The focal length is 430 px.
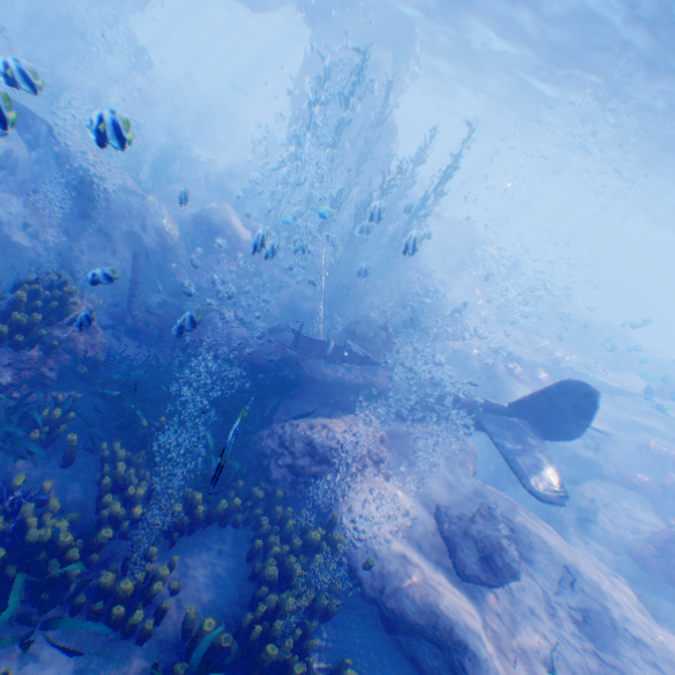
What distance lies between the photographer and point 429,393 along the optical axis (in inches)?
389

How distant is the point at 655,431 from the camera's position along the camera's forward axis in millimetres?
20301

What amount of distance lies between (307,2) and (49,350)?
26490mm

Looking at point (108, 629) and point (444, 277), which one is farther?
point (444, 277)

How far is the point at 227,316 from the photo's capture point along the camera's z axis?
971 cm

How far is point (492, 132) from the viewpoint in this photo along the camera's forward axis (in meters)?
49.4

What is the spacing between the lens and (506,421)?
10.00 meters

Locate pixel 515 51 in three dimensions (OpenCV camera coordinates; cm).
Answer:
(898, -1446, 2311)

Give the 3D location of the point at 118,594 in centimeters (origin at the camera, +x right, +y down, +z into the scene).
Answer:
(-251, 294, 470)

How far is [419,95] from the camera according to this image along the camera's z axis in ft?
165

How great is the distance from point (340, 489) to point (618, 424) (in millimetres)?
18145

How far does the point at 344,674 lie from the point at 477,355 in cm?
1568

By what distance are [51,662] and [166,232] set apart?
34.2 feet

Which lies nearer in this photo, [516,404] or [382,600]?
[382,600]

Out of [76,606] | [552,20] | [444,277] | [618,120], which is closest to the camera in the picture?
[76,606]

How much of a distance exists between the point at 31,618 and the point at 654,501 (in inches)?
777

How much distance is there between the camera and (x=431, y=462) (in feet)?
32.2

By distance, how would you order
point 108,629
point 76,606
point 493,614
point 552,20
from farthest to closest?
point 552,20, point 493,614, point 76,606, point 108,629

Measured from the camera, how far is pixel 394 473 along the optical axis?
913cm

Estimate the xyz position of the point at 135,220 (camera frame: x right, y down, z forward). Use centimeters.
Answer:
(-556, -318, 1182)

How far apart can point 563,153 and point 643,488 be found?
3340cm

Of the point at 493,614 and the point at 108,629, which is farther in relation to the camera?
the point at 493,614

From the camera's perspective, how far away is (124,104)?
26.1m
